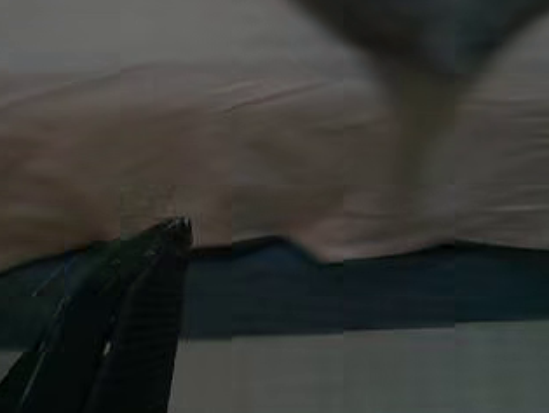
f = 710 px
Give me the direct distance from point column 274, row 6 to point column 358, row 331.
a) 0.464 metres
b) 0.832 metres
Answer: a
need distance point column 530, row 154 to point column 189, row 128
a) 0.029 metres
b) 0.125 metres
c) 0.260 metres
d) 0.060 metres
Answer: c
Figure out the depth difference between point column 358, row 331 and the closer point column 274, row 6
a) 0.344 metres
b) 0.239 metres
c) 0.166 metres
Answer: a
Tell me the distance from the viewpoint to point column 129, row 189.
a) 1.033 metres
b) 0.576 metres
Answer: b
the depth at point column 248, row 152?
a) 0.378 metres
b) 0.536 metres
c) 0.760 metres
Answer: b
